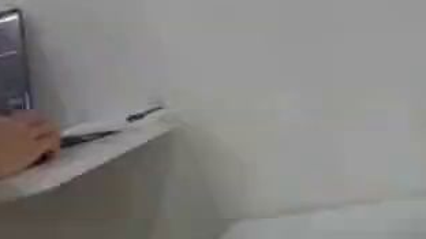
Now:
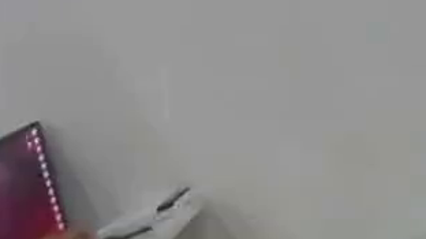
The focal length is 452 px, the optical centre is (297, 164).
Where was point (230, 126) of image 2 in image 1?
[216, 49]
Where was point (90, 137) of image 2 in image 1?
[71, 35]
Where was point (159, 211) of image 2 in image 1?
[128, 120]
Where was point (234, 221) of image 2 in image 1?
[202, 148]
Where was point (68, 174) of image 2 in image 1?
[42, 69]
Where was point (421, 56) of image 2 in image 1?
[417, 14]
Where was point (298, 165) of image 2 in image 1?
[276, 102]
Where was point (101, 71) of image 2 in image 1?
out of view
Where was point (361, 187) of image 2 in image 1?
[333, 135]
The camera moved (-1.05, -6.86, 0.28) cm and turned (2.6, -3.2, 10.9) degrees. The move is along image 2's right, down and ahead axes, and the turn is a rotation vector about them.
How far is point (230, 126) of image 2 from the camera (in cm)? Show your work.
Match in image 1: (216, 49)
Lens distortion: small
Without the rotation = (216, 49) rotated by (-2.6, 3.2, -10.9) degrees = (224, 86)
Disparity in y = 86 - 126 = -40 px
Pixels from centre = 86 - 164 = -78 px
Depth = (focal length · move down - pixels from centre · move ahead) / disparity = (452 · (-6.86) - (-78) · 0.28) / (-40) = (-3100.72 - (-21.84)) / (-40) = -3078.88 / (-40) = 77.0 cm
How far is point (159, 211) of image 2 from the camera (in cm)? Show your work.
Match in image 1: (128, 120)
Lens distortion: small
Without the rotation = (128, 120) rotated by (-2.6, 3.2, -10.9) degrees = (153, 171)
Disparity in y = 171 - 211 = -40 px
Pixels from centre = 171 - 164 = 7 px
Depth = (focal length · move down - pixels from centre · move ahead) / disparity = (452 · (-6.86) - 7 · 0.28) / (-40) = (-3100.72 - 1.96) / (-40) = -3102.68 / (-40) = 77.6 cm
